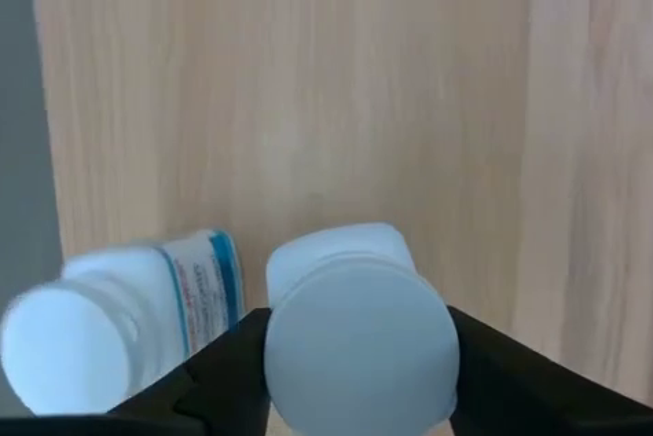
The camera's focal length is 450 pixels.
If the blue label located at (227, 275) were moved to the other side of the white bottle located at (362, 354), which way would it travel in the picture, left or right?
Right.
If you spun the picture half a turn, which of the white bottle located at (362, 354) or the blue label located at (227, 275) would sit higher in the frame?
The white bottle.
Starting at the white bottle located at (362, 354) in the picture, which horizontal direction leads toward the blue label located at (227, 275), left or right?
Left.
